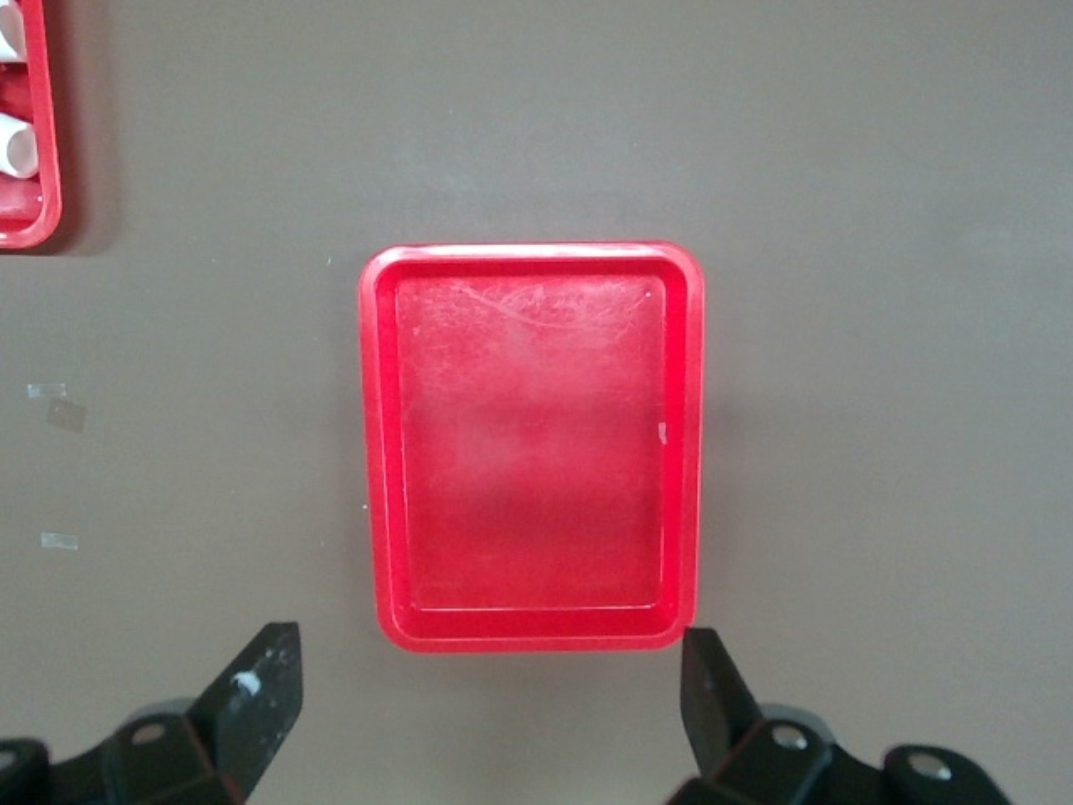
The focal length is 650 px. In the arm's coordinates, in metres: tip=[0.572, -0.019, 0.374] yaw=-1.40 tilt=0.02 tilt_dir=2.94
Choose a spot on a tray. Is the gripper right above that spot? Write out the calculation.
Tray: pixel (530, 373)
Going straight down, the gripper lands at: (526, 416)
Error right in the image ≈ 0.004 m
Error up in the image ≈ 0.036 m
Image right, in the arm's axes = (cos(yaw), sin(yaw)) = (cos(-1.40), sin(-1.40)) = (0.170, -0.985)
Image up, in the arm's axes = (-sin(yaw), cos(yaw)) = (0.985, 0.170)
Move = error right × image right + error up × image up = 0.004 × (0.170, -0.985) + 0.036 × (0.985, 0.170) = (0.036, 0.002) m
Goal = tip + move = (0.572, -0.019) + (0.036, 0.002) = (0.608, -0.017) m
Distance to move = √(0.036² + 0.002²) = 0.036 m
Lined up (within 0.02 m)? 0.036 ≥ 0.02, so no
